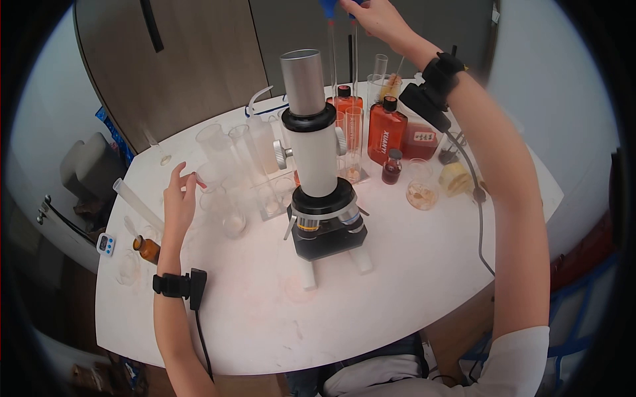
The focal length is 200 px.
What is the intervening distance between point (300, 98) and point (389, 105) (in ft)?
0.862

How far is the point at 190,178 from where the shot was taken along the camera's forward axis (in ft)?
0.961

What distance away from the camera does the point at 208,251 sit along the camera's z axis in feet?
1.126

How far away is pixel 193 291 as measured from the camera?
0.851 feet

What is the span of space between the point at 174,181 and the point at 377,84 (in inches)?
19.19

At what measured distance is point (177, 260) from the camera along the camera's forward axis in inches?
10.07

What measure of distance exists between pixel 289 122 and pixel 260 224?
0.268 m

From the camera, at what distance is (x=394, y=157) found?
0.348 metres

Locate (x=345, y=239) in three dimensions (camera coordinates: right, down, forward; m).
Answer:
(0.036, 0.047, 0.238)

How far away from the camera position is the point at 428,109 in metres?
0.194

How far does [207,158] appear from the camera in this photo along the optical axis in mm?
354

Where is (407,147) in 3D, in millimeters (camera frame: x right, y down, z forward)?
(208, -119, 417)

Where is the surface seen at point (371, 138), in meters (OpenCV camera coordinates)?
(0.117, -0.127, 0.400)

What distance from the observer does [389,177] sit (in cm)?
38.5

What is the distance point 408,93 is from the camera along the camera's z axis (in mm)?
200

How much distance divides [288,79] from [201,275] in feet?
1.018
